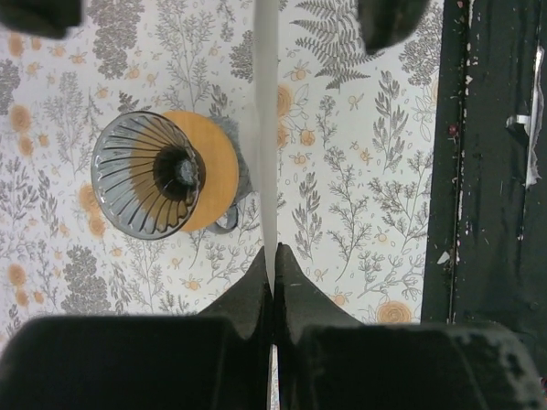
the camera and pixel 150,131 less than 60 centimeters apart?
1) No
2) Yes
2) Yes
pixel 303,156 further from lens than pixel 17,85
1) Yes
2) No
2) No
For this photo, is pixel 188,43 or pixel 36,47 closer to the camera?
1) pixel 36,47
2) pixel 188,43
2) pixel 188,43
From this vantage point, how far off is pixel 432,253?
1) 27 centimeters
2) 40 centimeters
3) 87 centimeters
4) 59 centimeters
2) 40 centimeters
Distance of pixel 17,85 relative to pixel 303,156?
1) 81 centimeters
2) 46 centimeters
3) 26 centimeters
2) 46 centimeters
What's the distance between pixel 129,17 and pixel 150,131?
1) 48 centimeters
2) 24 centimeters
2) 24 centimeters
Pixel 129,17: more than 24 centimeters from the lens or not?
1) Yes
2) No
1) Yes
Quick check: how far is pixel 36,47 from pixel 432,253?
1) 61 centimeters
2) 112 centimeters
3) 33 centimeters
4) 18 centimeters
1) 61 centimeters
